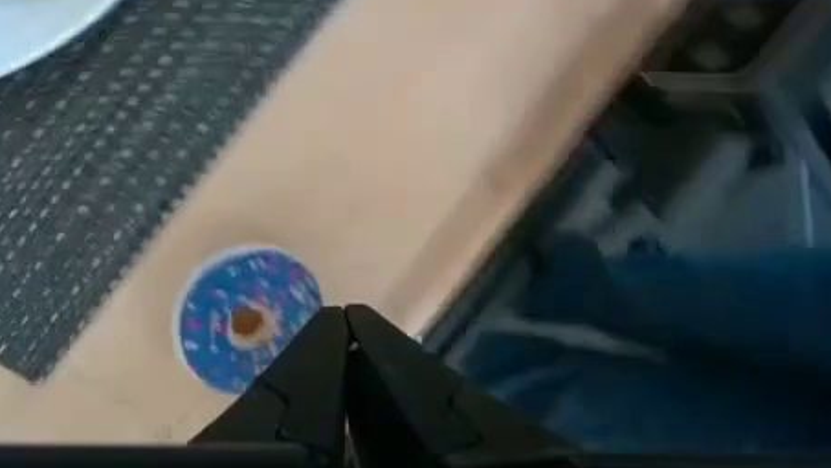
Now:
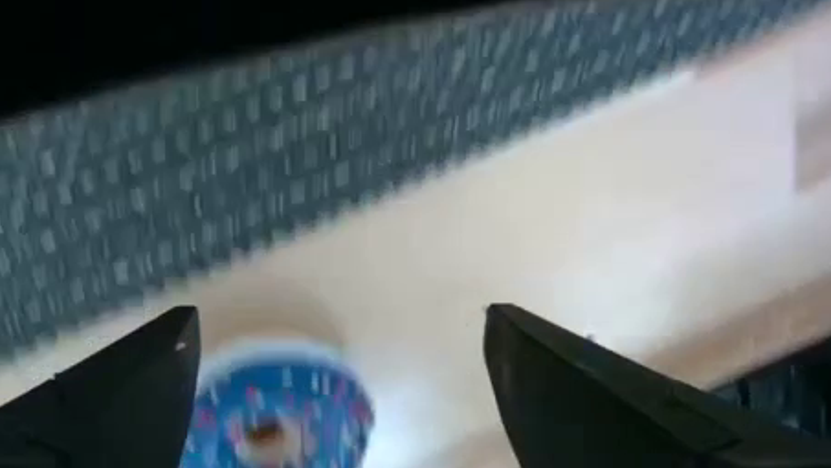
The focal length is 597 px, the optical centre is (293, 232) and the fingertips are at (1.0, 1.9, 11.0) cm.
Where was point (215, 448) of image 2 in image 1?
[214, 343]
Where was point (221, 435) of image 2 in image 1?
[214, 334]
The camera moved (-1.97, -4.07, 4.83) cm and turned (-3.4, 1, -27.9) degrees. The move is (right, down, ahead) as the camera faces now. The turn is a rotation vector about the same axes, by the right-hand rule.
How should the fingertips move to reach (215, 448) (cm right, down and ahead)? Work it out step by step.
Match in image 1: (214, 343)
Lens distortion: small
With the camera's turn undone = (214, 343) rotated by (3.4, -1, 27.9) degrees = (170, 256)
Parallax in y = 256 − 448 = -192 px
Pixels from centre = 256 − 232 = 24 px
Depth = (focal length × move down − pixels from centre × move ahead) ÷ parallax = (597 × (-4.07) − 24 × 4.83) ÷ (-192) = (-2429.79 − 115.92) ÷ (-192) = -2545.71 ÷ (-192) = 13.3 cm
Right of the camera = (x − centre x) × depth ÷ focal length = (215 − 293) × 13.3 ÷ 597 = -1.7 cm
Down from the camera = (y − centre y) × depth ÷ focal length = (448 − 232) × 13.3 ÷ 597 = 4.8 cm
From the fingertips = (right, down, depth) − fingertips = (-1.7, 4.8, 13.3) − (1.0, 1.9, 11.0) = (-2.7, 2.9, 2.3) cm
Between the fingers? no
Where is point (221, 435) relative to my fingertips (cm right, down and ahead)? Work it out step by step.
Match in image 1: (214, 334)
Lens distortion: small
With the camera's turn undone = (214, 334) rotated by (3.4, -1, 27.9) degrees = (174, 249)
Parallax in y = 249 − 435 = -186 px
Pixels from centre = 249 − 232 = 17 px
Depth = (focal length × move down − pixels from centre × move ahead) ÷ parallax = (597 × (-4.07) − 17 × 4.83) ÷ (-186) = (-2429.79 − 82.11) ÷ (-186) = -2511.9 ÷ (-186) = 13.5 cm
Right of the camera = (x − centre x) × depth ÷ focal length = (221 − 293) × 13.5 ÷ 597 = -1.6 cm
Down from the camera = (y − centre y) × depth ÷ focal length = (435 − 232) × 13.5 ÷ 597 = 4.6 cm
From the fingertips = (right, down, depth) − fingertips = (-1.6, 4.6, 13.5) − (1.0, 1.9, 11.0) = (-2.6, 2.7, 2.5) cm
Between the fingers? no
